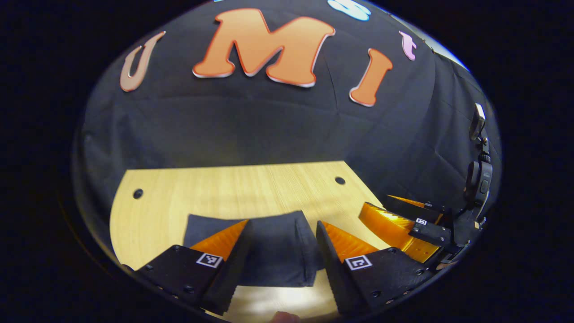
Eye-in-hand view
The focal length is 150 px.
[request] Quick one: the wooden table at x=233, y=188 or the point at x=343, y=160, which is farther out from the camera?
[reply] The point at x=343, y=160
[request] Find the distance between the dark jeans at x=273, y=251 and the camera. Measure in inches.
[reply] 10.0in
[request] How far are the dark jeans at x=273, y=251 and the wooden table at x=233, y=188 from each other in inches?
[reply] 8.9in
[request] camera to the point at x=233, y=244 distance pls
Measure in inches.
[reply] 3.7in
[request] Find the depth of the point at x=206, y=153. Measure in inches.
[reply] 15.7in
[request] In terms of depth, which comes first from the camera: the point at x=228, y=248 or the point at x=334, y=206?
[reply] The point at x=228, y=248
